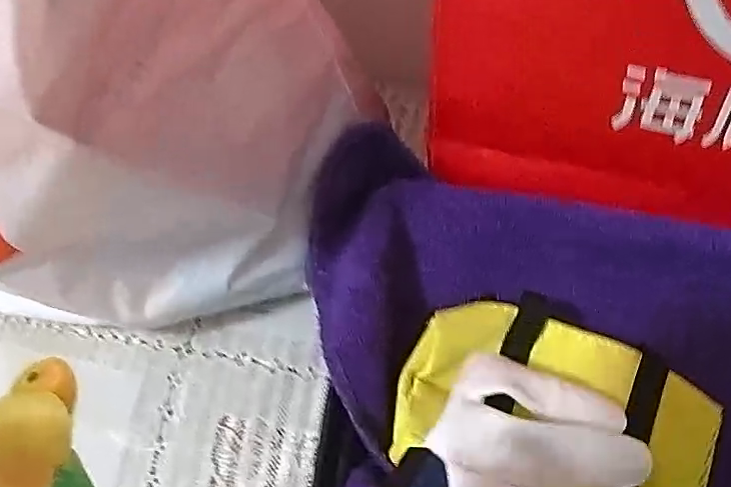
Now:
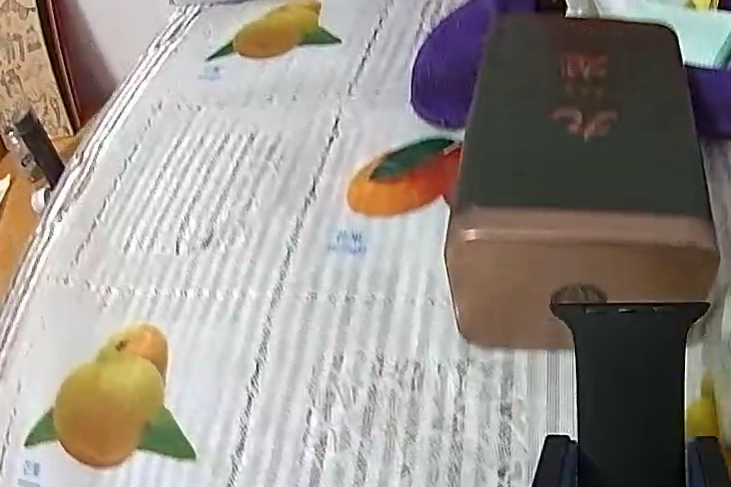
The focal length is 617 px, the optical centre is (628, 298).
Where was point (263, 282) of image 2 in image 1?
out of view
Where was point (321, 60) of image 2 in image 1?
out of view
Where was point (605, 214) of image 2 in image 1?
out of view
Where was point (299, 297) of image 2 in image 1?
out of view
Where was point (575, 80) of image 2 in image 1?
out of view
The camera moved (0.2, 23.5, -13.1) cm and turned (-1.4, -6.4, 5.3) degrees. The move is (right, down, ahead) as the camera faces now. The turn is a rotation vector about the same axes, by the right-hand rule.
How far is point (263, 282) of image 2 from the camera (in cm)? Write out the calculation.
In image 1: out of view, so can't triangulate
Depth ≈ 21.6 cm
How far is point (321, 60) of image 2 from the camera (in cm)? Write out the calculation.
In image 1: out of view, so can't triangulate
Depth ≈ 29.5 cm
